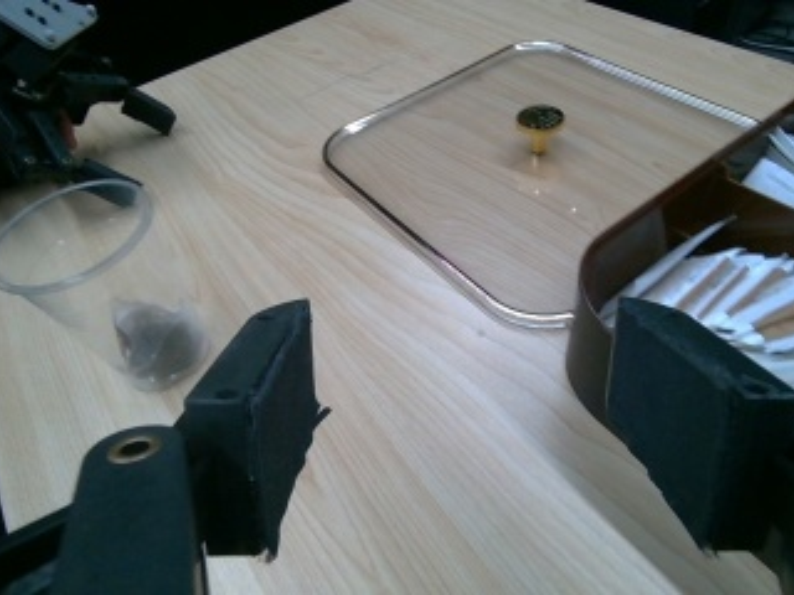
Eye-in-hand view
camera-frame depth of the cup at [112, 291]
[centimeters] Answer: 22.5 cm.
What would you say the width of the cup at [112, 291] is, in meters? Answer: Close to 0.059 m.
